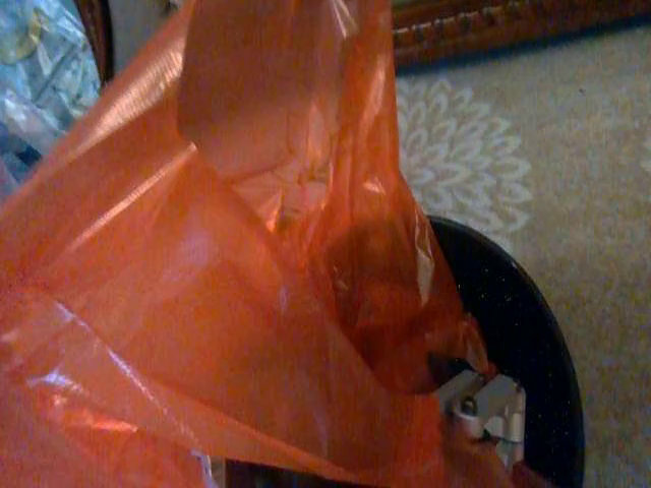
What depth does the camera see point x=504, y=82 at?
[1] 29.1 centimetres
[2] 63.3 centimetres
[2]
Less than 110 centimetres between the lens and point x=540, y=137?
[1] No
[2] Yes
[2]
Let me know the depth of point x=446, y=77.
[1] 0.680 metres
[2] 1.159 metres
[1]
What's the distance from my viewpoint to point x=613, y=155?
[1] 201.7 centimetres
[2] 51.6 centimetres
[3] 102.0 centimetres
[2]
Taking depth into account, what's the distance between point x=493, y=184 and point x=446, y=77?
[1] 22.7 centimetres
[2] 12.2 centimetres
[1]
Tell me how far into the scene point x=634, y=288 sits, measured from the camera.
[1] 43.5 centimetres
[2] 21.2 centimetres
[1]
